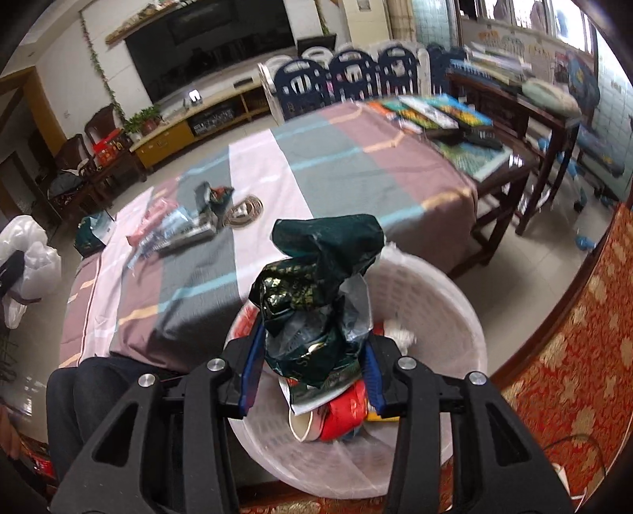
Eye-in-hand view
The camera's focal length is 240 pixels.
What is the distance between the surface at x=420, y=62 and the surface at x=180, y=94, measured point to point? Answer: 92.5 inches
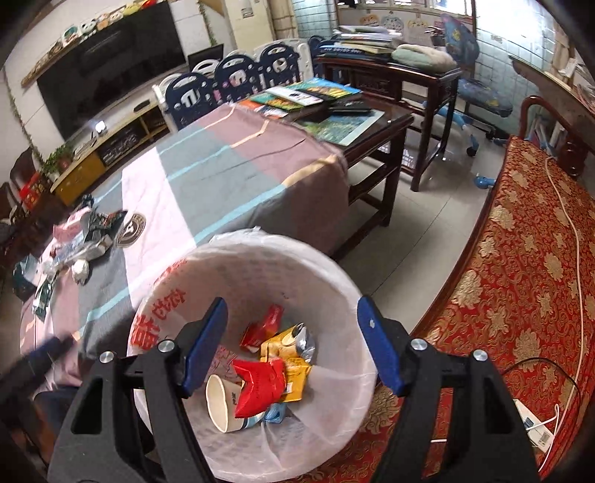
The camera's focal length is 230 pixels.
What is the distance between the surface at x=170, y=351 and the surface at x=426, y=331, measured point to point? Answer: 12.5 inches
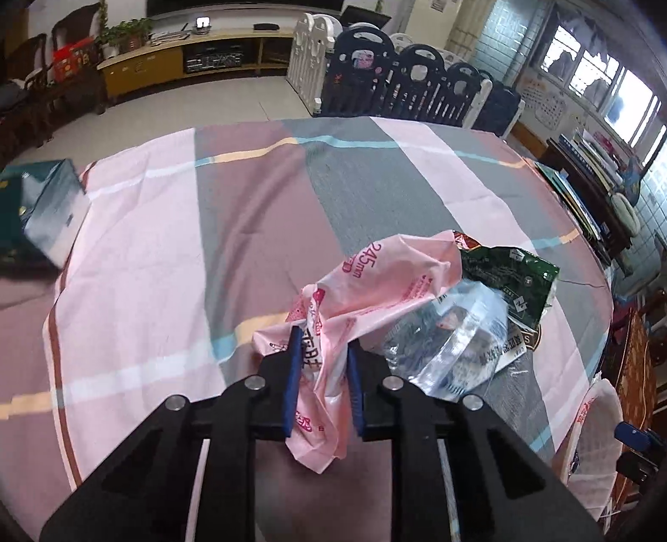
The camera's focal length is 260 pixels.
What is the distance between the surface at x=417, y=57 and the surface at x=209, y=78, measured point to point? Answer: 58.5 inches
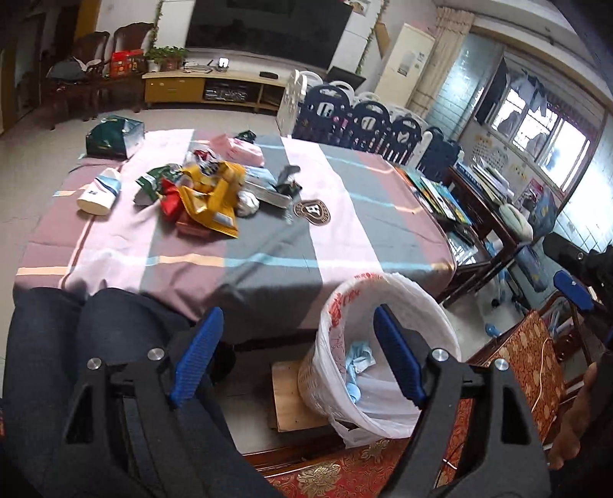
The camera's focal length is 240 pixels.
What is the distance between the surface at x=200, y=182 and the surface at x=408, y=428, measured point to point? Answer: 18.4 inches
